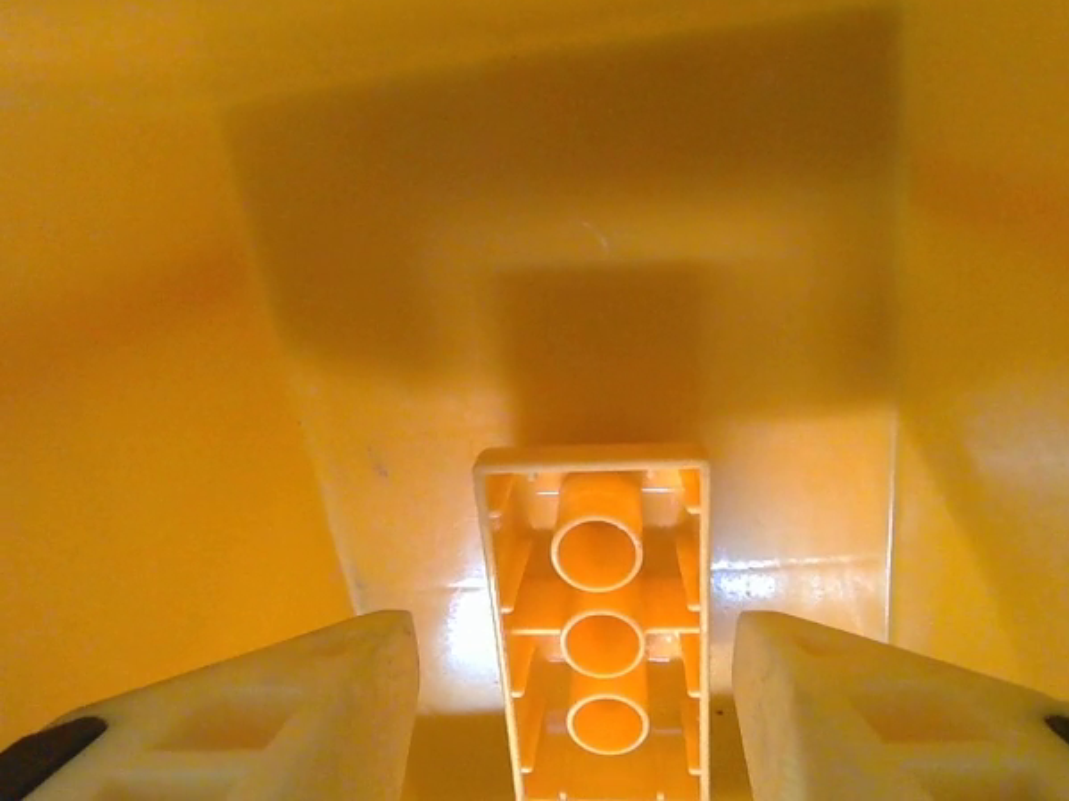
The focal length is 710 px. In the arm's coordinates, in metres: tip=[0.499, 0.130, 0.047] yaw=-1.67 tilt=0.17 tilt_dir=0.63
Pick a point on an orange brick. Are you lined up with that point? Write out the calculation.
Orange brick: at (598, 614)
Spot straight below the gripper: (584, 594)
Offset right in the picture: about 0.002 m
Offset up in the picture: about -0.004 m
Picture right, in the arm's axes = (cos(yaw), sin(yaw)) = (cos(-1.67), sin(-1.67)) = (-0.099, -0.995)
Picture up, in the arm's axes = (-sin(yaw), cos(yaw)) = (0.995, -0.099)
Move = offset right * picture right + offset up * picture up = 0.002 * (-0.099, -0.995) + (-0.004) * (0.995, -0.099) = (-0.004, -0.002) m
New position = tip + move = (0.499, 0.130) + (-0.004, -0.002) = (0.495, 0.128) m
Distance to move = sqrt((-0.004)^2 + (-0.002)^2) = 0.004 m
Lined up (within 0.02 m)? 0.004 < 0.02, so yes
